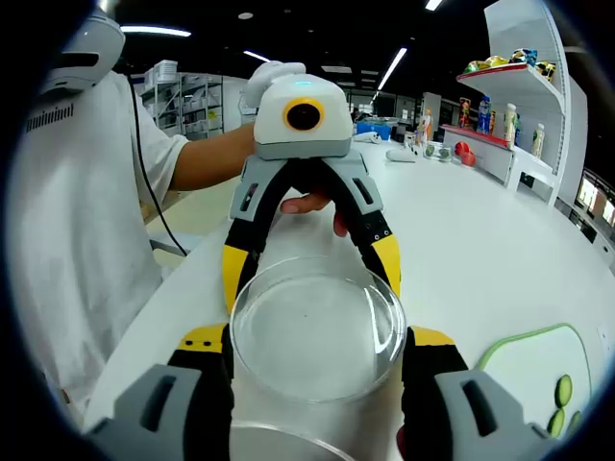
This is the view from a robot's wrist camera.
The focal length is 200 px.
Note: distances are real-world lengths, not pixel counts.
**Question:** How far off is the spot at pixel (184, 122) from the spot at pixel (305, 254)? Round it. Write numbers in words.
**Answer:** Five hundred seventeen centimetres.

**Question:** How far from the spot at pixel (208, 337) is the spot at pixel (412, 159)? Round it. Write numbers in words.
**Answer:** Sixty-four centimetres.

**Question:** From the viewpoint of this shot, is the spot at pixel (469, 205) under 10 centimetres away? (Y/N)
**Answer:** N.

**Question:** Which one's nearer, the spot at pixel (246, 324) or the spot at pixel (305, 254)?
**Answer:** The spot at pixel (246, 324).

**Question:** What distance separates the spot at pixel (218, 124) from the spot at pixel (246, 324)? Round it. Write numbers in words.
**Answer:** Five hundred nine centimetres.

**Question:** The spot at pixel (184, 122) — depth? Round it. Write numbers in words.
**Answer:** Three hundred forty-one centimetres.

